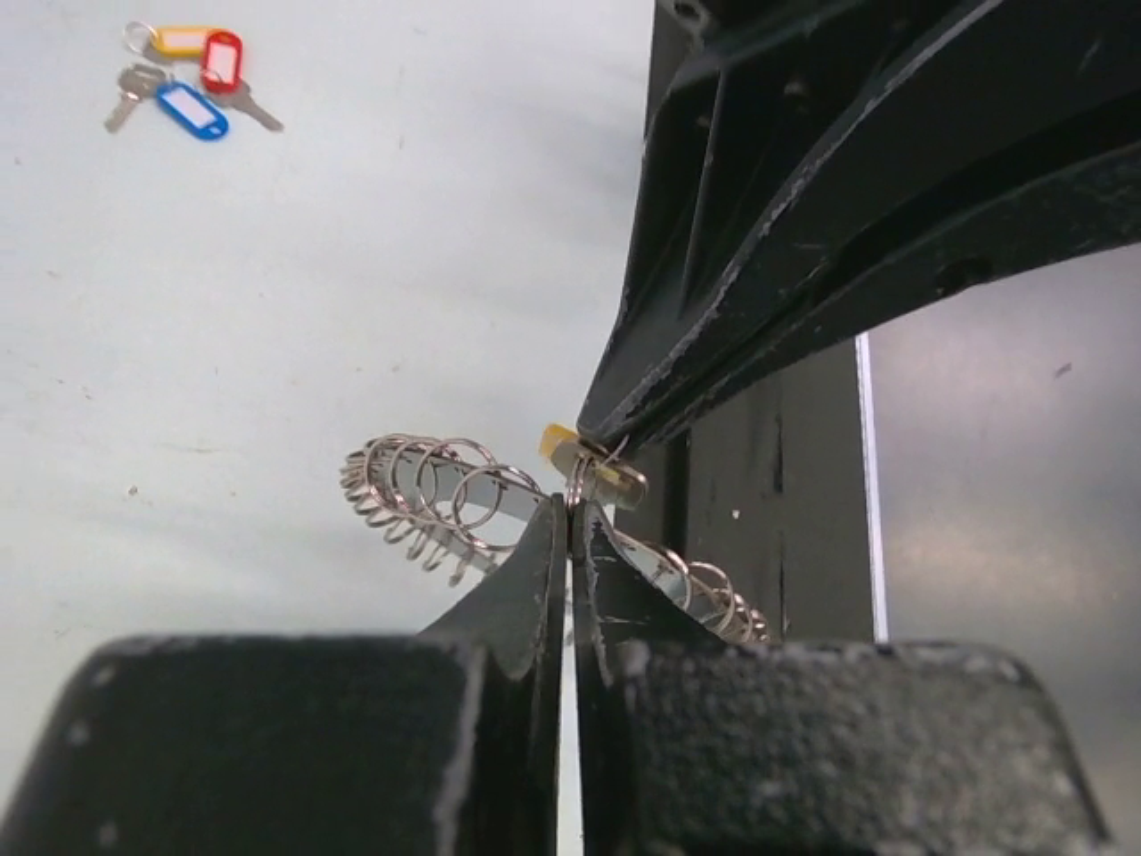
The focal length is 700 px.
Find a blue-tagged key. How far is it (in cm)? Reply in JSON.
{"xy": [180, 98], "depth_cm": 42.7}
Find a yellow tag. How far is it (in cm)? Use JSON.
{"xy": [180, 43], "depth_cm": 44.1}
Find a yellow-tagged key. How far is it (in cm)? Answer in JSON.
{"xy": [619, 485], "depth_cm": 16.0}
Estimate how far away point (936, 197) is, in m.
0.106
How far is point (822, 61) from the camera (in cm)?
11.7
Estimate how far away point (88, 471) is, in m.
0.344
